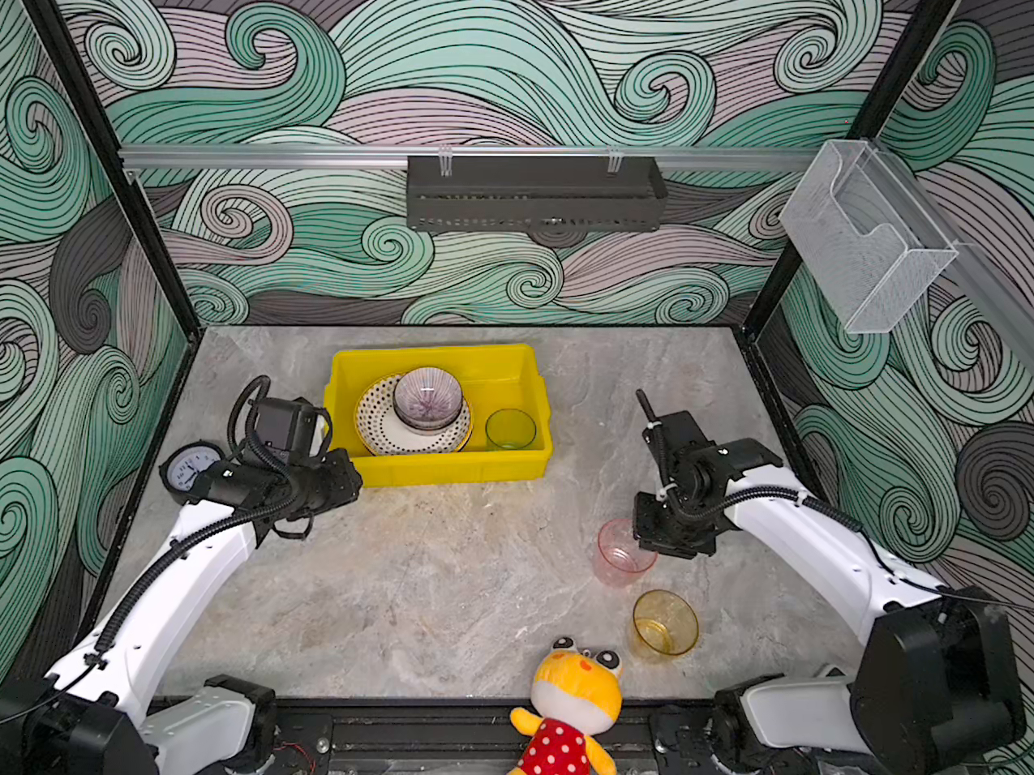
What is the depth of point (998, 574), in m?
0.730
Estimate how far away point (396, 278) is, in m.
1.179
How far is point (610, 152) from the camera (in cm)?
95.6
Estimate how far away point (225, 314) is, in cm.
125.6
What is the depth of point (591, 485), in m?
0.998
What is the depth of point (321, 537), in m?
0.939
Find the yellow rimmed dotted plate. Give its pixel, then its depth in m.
(379, 428), 1.027 m
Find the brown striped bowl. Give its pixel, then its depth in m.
(425, 398), 1.025 m
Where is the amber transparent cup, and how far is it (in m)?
(665, 629), 0.835 m
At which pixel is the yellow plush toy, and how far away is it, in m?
(577, 696), 0.718 m
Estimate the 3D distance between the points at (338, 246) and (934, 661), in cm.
100.8
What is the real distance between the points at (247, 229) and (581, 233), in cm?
62.5
